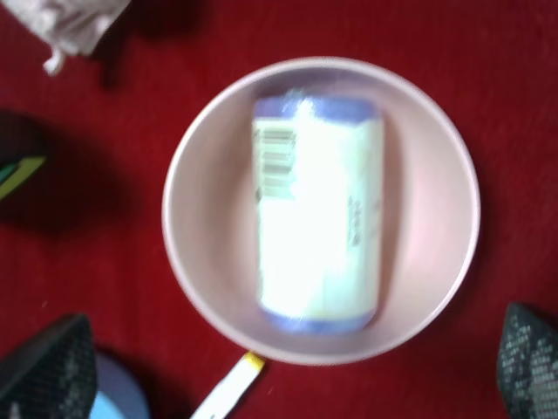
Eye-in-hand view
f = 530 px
**Length of the straight line joining pixel (325, 305) and pixel (37, 185) in centimetres? Just the number.**
19.0

**Given 10 cm, is the roll nearer the camera than that? (yes/no)**
no

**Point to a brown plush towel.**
not in view

